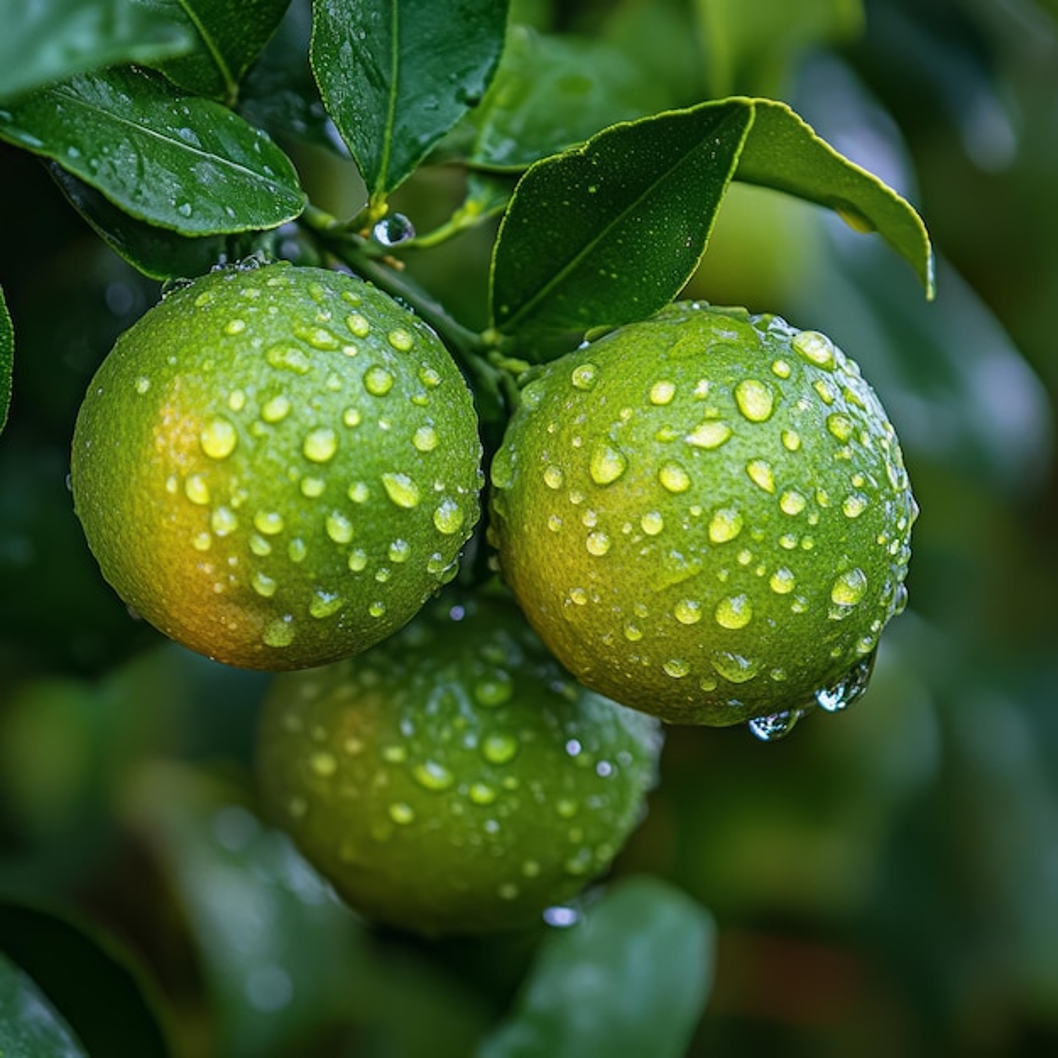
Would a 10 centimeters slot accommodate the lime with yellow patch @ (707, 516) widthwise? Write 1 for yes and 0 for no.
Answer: 1
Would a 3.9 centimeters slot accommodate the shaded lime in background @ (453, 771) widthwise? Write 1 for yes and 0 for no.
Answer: 0
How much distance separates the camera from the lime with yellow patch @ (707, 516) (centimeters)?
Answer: Around 23.0 centimeters.
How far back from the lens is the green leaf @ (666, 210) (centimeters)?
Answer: Around 24.3 centimeters.
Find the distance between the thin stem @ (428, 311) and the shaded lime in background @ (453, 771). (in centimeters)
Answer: Around 5.7 centimeters.
